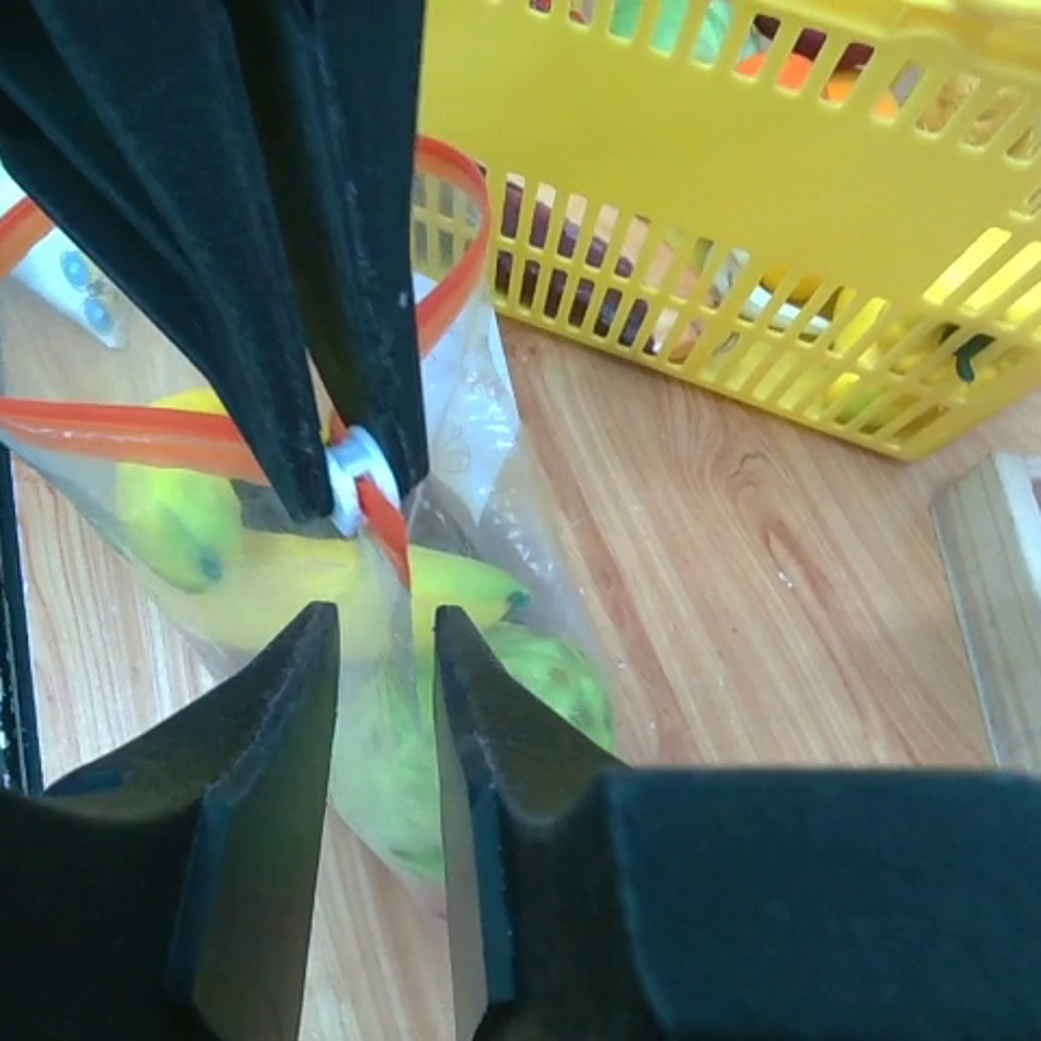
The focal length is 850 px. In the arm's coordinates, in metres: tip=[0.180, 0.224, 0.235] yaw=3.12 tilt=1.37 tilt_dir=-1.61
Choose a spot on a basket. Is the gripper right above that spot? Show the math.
Basket: pixel (849, 228)
Where the gripper would land: (354, 828)
Offset right in the picture ~ 0.183 m
Offset up in the picture ~ 0.204 m
Picture right, in the arm's axes = (cos(yaw), sin(yaw)) = (cos(3.12), sin(3.12)) = (-1.000, 0.022)
Picture up, in the arm's axes = (-sin(yaw), cos(yaw)) = (-0.022, -1.000)
Move = offset right * picture right + offset up * picture up = 0.183 * (-1.000, 0.022) + 0.204 * (-0.022, -1.000) = (-0.187, -0.200) m
New position = tip + move = (0.180, 0.224) + (-0.187, -0.200) = (-0.007, 0.024) m
Length of the move = sqrt((-0.187)**2 + (-0.200)**2) = 0.274 m
Lined up (within 0.02 m)? 0.274 >= 0.02, so no
